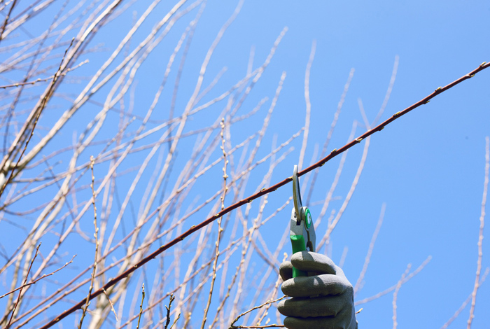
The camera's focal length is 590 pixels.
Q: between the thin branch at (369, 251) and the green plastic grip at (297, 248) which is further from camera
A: the thin branch
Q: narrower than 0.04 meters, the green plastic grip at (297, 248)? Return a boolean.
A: true
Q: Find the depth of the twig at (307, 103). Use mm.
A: 1277 millimeters
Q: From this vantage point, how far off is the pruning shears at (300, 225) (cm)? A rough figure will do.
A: 74 centimeters
